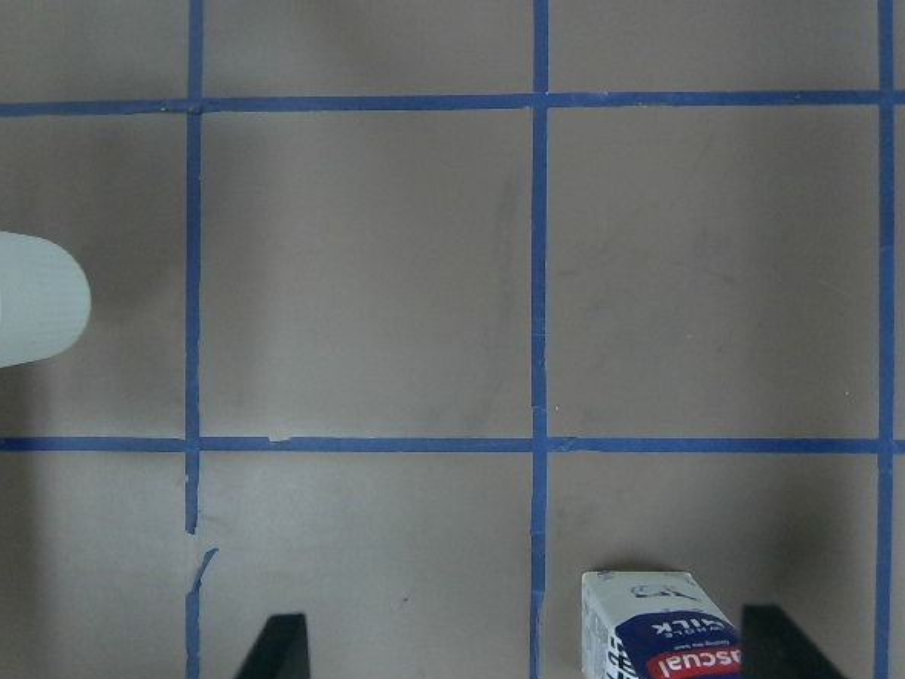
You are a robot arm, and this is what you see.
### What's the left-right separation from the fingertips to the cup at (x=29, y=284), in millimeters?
left: 263 mm

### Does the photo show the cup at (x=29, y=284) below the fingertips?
no

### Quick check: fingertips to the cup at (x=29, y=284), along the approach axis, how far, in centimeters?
25.3 cm

